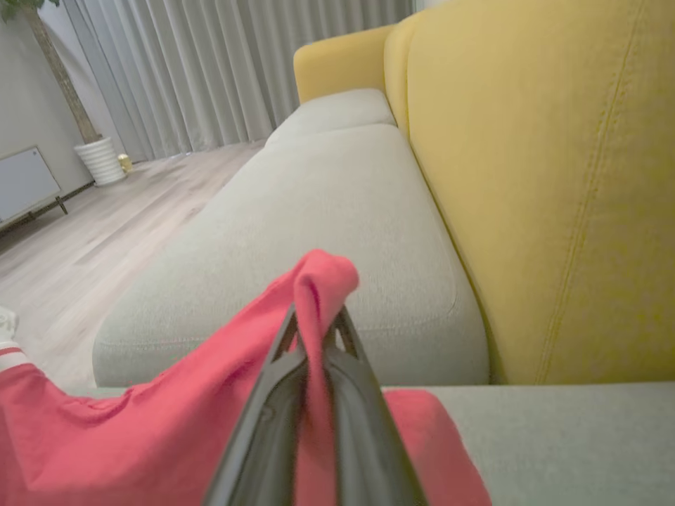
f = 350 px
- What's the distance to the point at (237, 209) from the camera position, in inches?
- Looks like 28.5 inches.
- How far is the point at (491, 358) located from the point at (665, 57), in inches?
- Around 13.5 inches.
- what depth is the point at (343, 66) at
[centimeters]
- 240.0 centimeters, roughly.
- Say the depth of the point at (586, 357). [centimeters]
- It's about 34.2 centimeters away.
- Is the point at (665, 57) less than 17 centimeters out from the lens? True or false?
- False
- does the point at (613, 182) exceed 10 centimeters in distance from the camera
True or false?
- True
